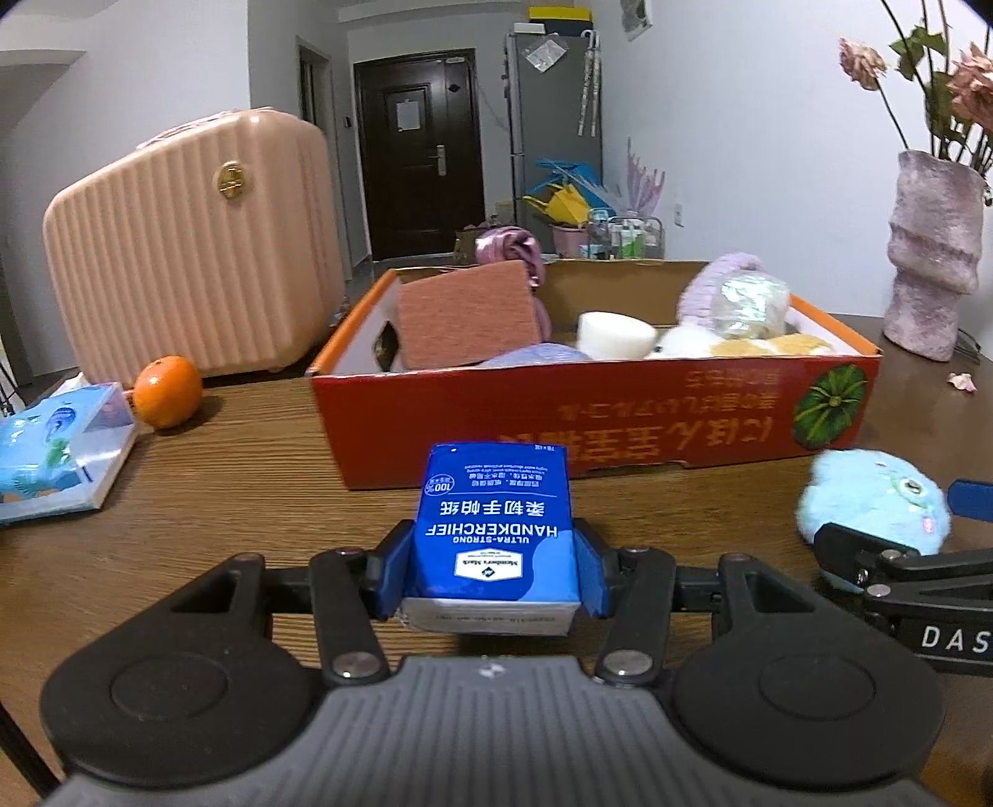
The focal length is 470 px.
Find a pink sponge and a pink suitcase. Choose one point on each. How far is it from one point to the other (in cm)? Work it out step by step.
Pink sponge: pixel (473, 315), depth ≈ 33.1 cm
Pink suitcase: pixel (198, 247), depth ≈ 31.1 cm
Gap across the image ≈ 24.0 cm
Depth gap = 33.1 − 31.1 = 2.0 cm
Straight-line distance = √(gap across the image² + depth gap²) = √(24.0² + 2.0²) = 24.1 cm
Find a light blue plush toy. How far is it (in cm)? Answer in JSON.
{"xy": [877, 494], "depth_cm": 16.1}
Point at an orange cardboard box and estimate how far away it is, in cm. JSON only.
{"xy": [694, 413], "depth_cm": 22.3}
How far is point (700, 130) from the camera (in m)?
1.26
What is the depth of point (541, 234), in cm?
276.9
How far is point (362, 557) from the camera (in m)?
0.10
